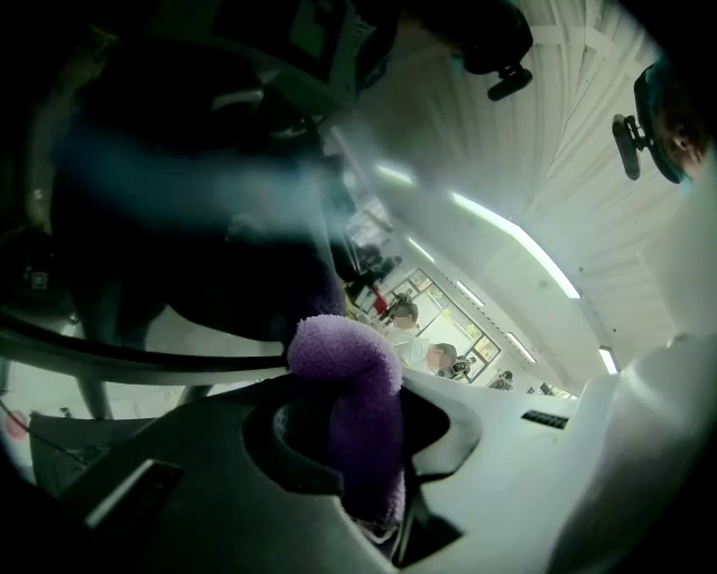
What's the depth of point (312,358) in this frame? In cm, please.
7.6cm
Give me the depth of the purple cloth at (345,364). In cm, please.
7.7cm
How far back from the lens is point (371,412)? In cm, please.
6.8cm
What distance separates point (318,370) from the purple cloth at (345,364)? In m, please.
0.013m
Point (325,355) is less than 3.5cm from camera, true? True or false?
false
